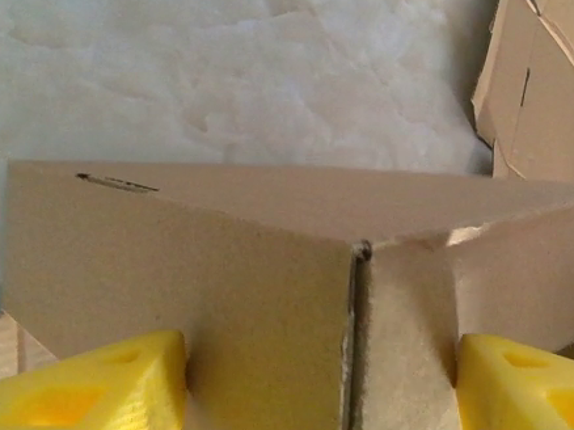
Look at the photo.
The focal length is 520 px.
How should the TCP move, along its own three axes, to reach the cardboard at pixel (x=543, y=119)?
right by 20.1 cm, then down by 9.1 cm, then forward by 37.2 cm

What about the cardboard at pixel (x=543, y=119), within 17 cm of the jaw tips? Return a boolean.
false

